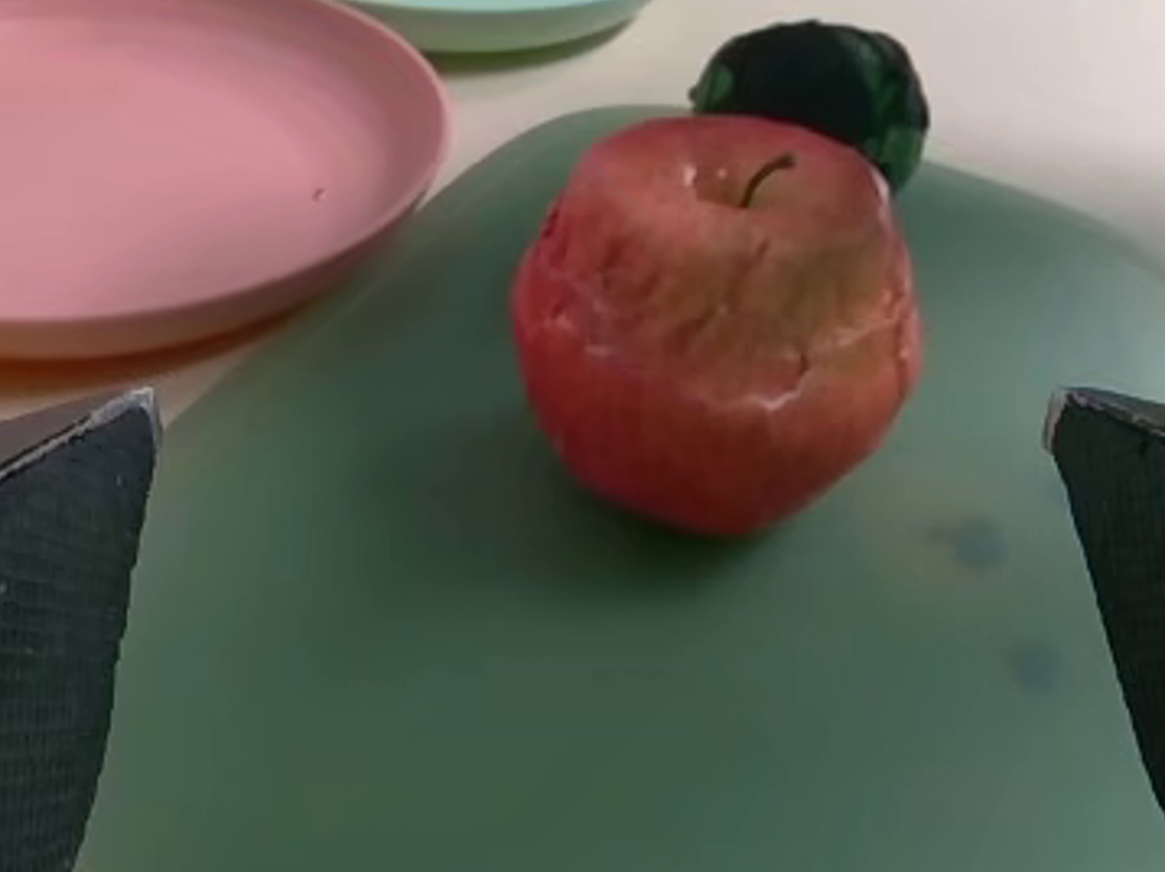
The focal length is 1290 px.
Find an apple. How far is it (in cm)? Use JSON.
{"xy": [717, 284], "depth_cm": 21.3}
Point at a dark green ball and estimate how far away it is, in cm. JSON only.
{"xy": [847, 82], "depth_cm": 30.8}
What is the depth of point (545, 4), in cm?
41.6
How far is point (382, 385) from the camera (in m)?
0.285
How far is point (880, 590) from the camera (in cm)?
24.5
